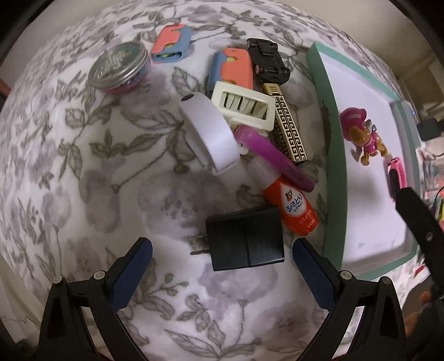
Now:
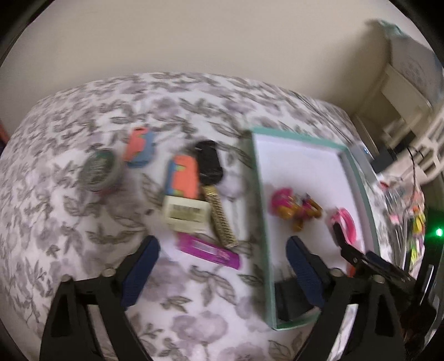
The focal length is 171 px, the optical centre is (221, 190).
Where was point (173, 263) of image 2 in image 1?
[212, 180]
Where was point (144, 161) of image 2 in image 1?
[179, 54]
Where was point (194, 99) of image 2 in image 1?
[238, 9]
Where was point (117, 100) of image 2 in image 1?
[141, 12]
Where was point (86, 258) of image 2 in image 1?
[85, 181]
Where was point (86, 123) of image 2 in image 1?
[102, 36]
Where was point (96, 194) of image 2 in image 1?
[108, 95]
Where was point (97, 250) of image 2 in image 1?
[101, 167]
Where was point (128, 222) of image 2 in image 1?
[150, 122]
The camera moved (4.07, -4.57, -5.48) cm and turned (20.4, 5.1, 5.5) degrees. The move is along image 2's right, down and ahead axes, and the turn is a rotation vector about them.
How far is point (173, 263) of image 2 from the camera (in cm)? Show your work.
Same point in image 1: (212, 180)
Lens distortion: too large to triangulate
Depth by eye: about 18.7 cm
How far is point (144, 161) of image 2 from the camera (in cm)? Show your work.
Same point in image 1: (179, 54)
Lens distortion: too large to triangulate
Depth by eye: about 23.5 cm
